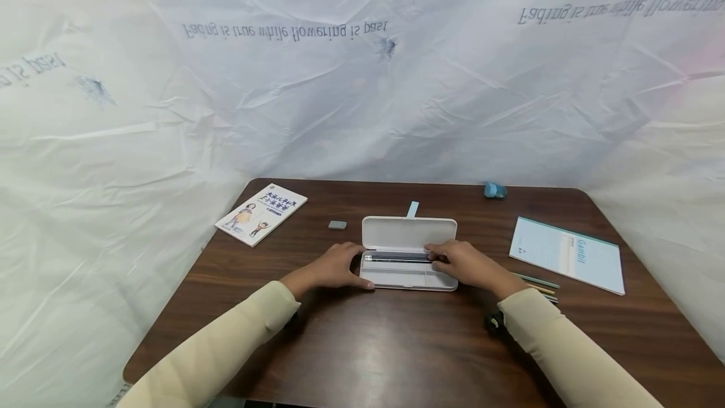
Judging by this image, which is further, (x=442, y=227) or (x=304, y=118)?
(x=304, y=118)

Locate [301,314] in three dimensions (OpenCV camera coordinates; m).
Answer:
(-0.119, 0.245, 0.516)

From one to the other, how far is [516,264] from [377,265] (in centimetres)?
30.4

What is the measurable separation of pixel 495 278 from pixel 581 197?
1.751 feet

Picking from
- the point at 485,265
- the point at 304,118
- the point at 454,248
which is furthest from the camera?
the point at 304,118

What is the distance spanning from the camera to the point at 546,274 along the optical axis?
1.826 ft

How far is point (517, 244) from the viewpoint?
0.608 metres

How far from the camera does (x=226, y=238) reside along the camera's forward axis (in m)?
0.669

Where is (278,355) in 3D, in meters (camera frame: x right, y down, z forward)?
(-0.148, 0.305, 0.469)

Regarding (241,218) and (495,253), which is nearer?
(495,253)

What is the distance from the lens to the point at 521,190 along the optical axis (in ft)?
2.439

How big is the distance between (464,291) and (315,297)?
30.6cm

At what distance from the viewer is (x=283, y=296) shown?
0.414 metres

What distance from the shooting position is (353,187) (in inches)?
32.22

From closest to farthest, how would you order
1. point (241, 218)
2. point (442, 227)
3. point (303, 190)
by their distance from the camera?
point (442, 227), point (241, 218), point (303, 190)

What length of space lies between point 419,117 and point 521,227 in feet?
1.271

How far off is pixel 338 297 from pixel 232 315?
0.697 ft

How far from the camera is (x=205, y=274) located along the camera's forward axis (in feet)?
1.929

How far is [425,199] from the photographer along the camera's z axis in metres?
0.746

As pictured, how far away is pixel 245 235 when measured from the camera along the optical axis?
0.665 m

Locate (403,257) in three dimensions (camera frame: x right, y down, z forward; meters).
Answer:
(0.095, 0.140, 0.592)

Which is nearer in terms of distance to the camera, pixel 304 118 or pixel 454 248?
pixel 454 248

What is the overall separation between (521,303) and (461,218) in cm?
30.9
